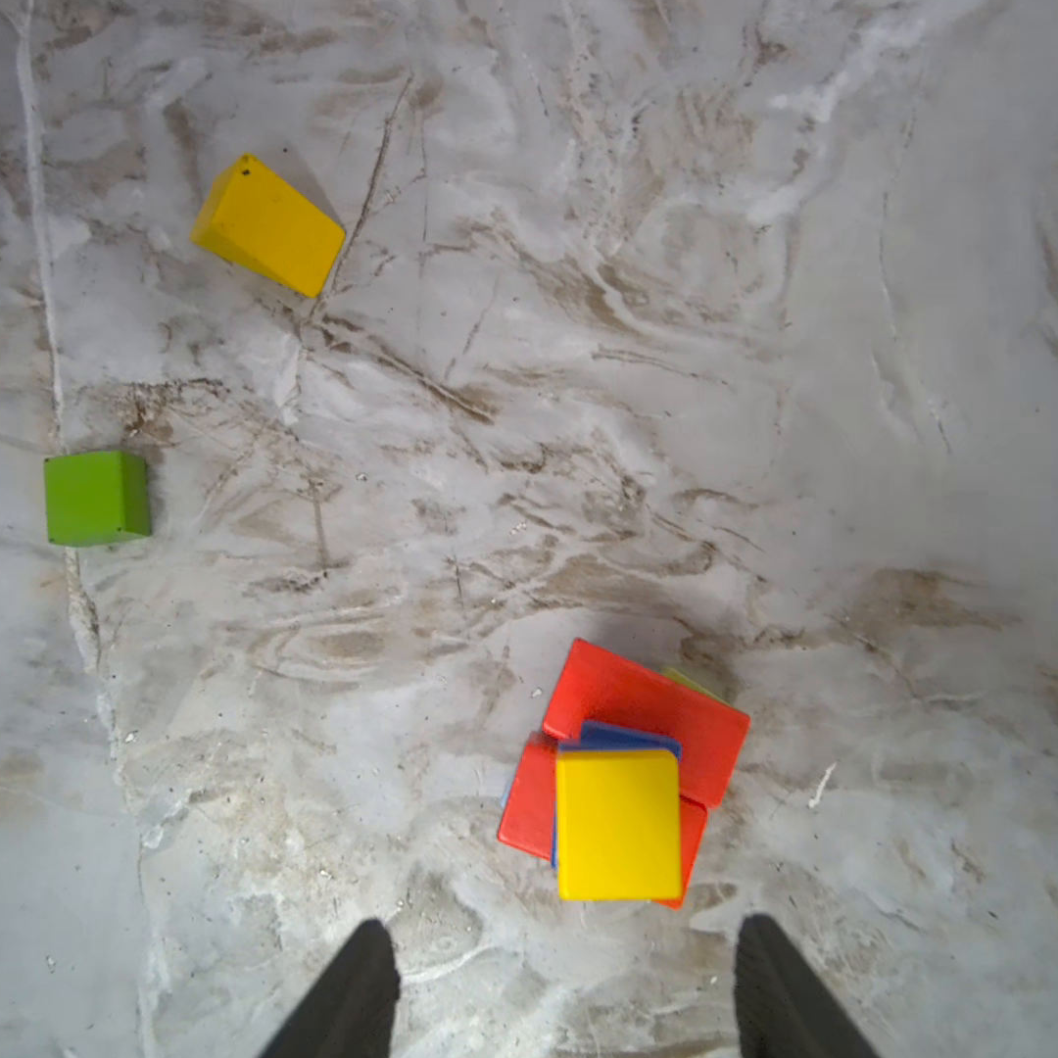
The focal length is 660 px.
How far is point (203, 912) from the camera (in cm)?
24.5
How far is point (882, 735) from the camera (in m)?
0.246
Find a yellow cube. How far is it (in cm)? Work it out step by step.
Pixel: (617, 823)
Edge pixels: (555, 826), (679, 824)
Span in the image = √((679 − 555)² + (826 − 824)²) = 124 px
True span ≈ 2.9 cm
Distance = focal length × true span / span in the image = 660 × 2.9 / 124 = 15.4 cm
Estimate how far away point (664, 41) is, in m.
0.270
